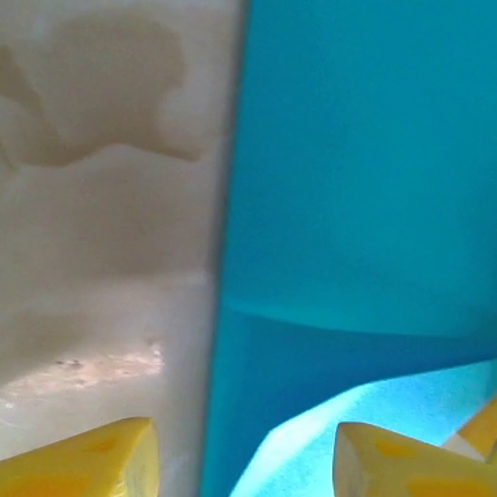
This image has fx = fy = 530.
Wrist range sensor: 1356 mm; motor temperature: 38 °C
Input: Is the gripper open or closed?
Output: The gripper is open, with a clear gap between its fingers.
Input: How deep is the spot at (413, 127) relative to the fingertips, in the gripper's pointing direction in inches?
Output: 2.5
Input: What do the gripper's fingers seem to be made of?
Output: They seem to be made of yellow plastic or a similar molded material.
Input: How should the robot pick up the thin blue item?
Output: Grip it gently by an edge so that it doesn't crease or tear.
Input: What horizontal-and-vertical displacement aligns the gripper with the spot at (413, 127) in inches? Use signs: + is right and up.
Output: +1.6, +1.7
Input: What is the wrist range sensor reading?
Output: The wrist range sensor reads 1356 mm.
